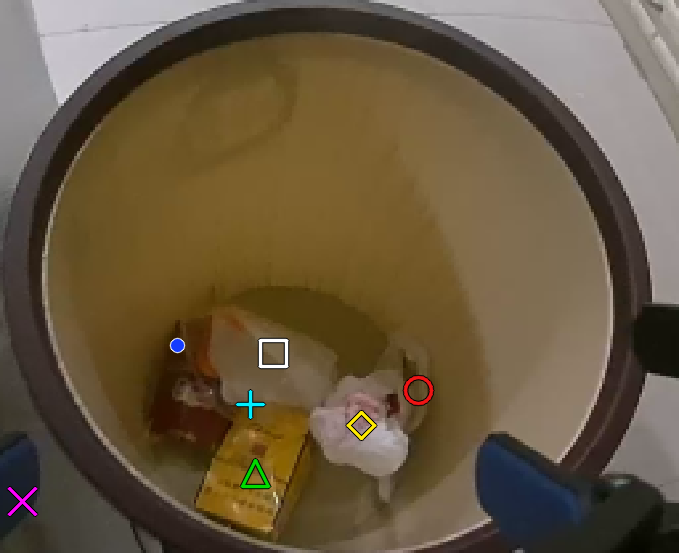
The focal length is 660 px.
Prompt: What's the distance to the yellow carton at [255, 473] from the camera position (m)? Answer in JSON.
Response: {"answer_m": 0.414}

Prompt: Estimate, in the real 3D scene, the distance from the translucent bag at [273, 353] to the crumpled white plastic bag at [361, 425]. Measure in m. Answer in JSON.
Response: {"answer_m": 0.082}

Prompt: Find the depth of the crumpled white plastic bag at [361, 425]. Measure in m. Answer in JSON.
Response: {"answer_m": 0.365}

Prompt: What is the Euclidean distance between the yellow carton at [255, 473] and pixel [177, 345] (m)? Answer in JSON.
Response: {"answer_m": 0.107}

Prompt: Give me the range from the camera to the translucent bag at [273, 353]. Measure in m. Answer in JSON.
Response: {"answer_m": 0.415}

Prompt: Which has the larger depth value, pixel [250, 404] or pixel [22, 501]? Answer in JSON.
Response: {"answer": "pixel [250, 404]"}

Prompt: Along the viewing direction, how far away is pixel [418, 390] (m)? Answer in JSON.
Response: {"answer_m": 0.447}

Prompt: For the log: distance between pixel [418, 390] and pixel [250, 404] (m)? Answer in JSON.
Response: {"answer_m": 0.114}

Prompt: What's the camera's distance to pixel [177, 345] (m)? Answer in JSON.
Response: {"answer_m": 0.455}

